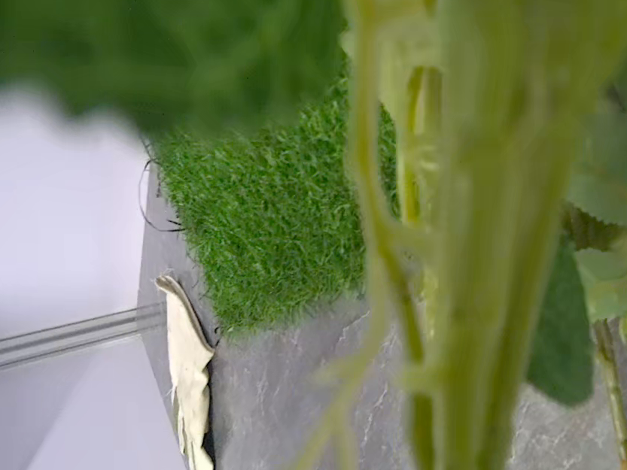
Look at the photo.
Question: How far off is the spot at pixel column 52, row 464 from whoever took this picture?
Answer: About 79.1 cm

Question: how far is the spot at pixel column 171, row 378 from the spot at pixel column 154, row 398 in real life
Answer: About 18.5 cm

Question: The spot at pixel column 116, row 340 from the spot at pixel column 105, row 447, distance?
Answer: About 15.2 cm

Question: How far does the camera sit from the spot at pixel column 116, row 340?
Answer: About 88.6 cm

